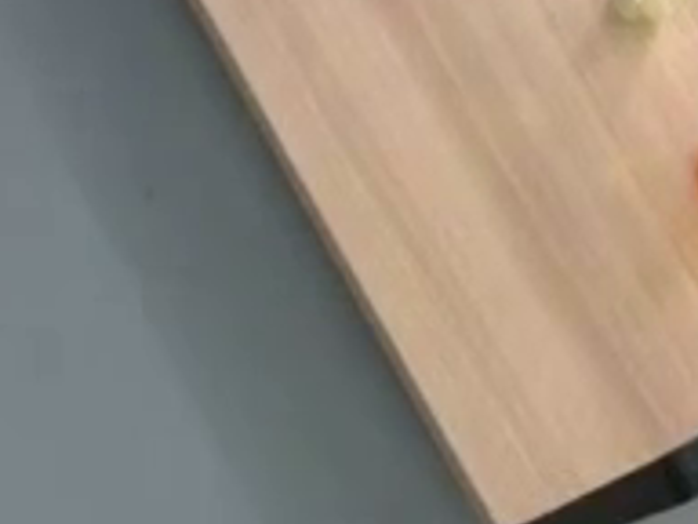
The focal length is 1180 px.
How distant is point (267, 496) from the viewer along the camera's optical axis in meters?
0.397

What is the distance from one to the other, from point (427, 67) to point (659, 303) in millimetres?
113

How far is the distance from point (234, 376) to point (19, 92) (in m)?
0.122

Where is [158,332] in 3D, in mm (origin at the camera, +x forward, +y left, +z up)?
(411, 62, -25)

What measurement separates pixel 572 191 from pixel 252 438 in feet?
0.448

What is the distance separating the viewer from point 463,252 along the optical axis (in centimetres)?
39.0

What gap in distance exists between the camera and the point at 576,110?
414mm

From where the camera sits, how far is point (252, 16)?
40.9 cm

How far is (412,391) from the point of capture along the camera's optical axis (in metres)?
0.373

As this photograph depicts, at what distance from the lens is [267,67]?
0.404 metres

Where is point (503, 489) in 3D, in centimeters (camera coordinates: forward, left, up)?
(36.3, -4.8, -7.1)

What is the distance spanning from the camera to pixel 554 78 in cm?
41.8

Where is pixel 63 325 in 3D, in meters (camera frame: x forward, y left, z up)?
(0.407, 0.092, -0.022)

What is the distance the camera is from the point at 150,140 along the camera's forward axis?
434 millimetres

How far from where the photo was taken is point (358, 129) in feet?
1.314

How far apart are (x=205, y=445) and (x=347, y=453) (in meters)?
0.047

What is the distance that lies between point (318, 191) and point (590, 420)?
11.5 cm
